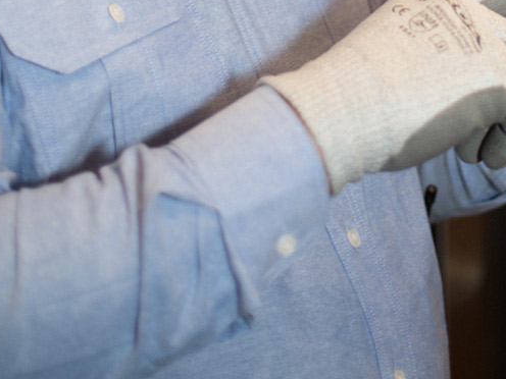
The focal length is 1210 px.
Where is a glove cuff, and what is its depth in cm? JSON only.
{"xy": [339, 112], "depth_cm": 70.6}
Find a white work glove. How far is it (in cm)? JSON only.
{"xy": [429, 77], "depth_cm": 72.4}
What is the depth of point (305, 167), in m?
0.698
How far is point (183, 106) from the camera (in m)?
0.794
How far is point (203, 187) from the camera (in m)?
0.681
